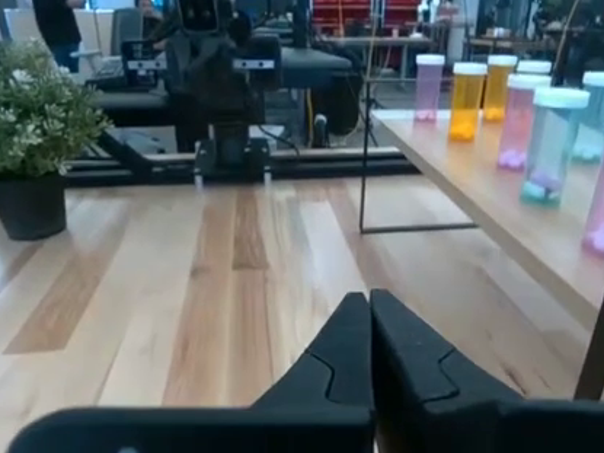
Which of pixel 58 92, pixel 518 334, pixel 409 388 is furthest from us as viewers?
pixel 58 92

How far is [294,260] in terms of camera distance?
518 millimetres

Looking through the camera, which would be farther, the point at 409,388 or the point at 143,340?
the point at 143,340

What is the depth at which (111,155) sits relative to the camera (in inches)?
28.30

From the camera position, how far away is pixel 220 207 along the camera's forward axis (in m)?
0.661

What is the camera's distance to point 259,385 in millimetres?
342

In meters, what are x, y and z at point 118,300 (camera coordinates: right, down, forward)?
(-0.171, 0.070, 0.446)

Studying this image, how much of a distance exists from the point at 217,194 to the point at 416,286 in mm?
354

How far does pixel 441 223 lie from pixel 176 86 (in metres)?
0.366

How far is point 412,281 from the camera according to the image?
47.3cm

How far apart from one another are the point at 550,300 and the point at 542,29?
3.360 m

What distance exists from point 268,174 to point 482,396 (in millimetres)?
701

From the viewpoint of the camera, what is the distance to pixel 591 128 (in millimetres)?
334

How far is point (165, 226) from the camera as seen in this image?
600 mm

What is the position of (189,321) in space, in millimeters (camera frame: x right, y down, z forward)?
(-98, 83, 416)

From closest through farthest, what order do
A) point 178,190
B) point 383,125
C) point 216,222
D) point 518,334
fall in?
point 518,334 → point 383,125 → point 216,222 → point 178,190

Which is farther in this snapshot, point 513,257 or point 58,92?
point 58,92

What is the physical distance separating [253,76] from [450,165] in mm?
316

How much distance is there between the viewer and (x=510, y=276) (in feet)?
1.576

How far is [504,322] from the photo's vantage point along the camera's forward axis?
40.6cm

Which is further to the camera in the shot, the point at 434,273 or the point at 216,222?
the point at 216,222

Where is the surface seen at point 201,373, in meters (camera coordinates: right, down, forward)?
(-0.075, 0.110, 0.355)

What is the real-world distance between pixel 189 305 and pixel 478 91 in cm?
31.4
